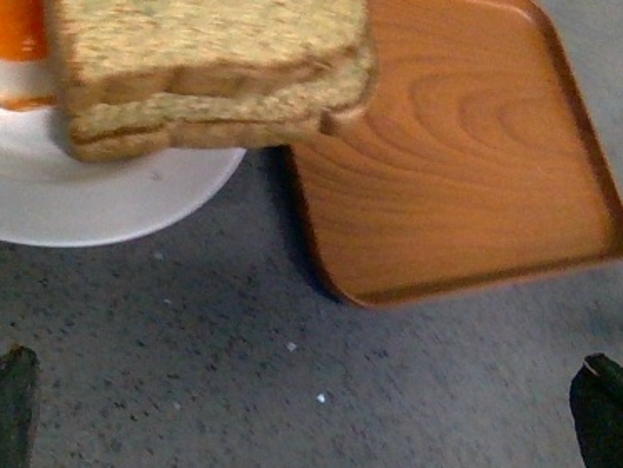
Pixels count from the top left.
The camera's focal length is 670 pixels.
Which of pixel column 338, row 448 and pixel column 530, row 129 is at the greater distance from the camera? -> pixel column 530, row 129
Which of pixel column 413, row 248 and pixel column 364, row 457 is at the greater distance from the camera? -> pixel column 413, row 248
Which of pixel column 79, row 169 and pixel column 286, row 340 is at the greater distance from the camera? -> pixel column 286, row 340
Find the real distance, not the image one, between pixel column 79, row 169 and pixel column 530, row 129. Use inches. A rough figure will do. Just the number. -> 13
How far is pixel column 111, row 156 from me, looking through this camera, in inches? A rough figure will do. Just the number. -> 11
